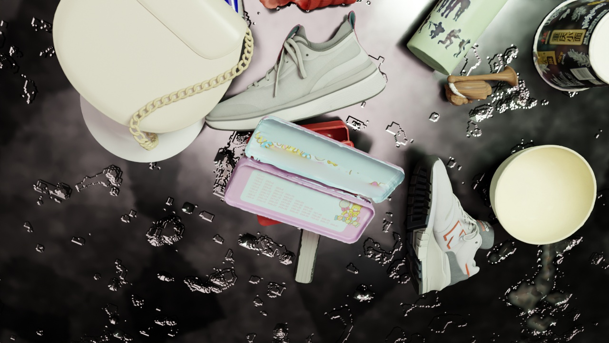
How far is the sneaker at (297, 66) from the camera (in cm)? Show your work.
Edge pixels: (205, 122), (381, 72)
Physical size parallel to the image plane ≈ 26.0 cm
Size in the image = √((381 - 205)² + (122 - 72)²) = 183 px
Focal length ≈ 440 px
Depth = focal length · physical size / size in the image = 440 · 26.0 / 183 = 62.5 cm
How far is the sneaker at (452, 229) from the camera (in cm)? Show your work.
Edge pixels: (431, 155), (431, 291)
Physical size parallel to the image plane ≈ 21.5 cm
Size in the image = 291 - 155 = 136 px
Depth = focal length · physical size / size in the image = 440 · 21.5 / 136 = 69.6 cm
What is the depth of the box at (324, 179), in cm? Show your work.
Edge pixels: (247, 142), (387, 198)
Physical size parallel to the image plane ≈ 20.4 cm
Size in the image = √((387 - 247)² + (198 - 142)²) = 151 px
Depth = focal length · physical size / size in the image = 440 · 20.4 / 151 = 59.4 cm
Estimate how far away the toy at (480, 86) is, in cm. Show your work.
Edge pixels: (445, 92), (518, 80)
Physical size parallel to the image plane ≈ 11.0 cm
Size in the image = √((518 - 445)² + (92 - 80)²) = 74 px
Depth = focal length · physical size / size in the image = 440 · 11.0 / 74 = 65.4 cm
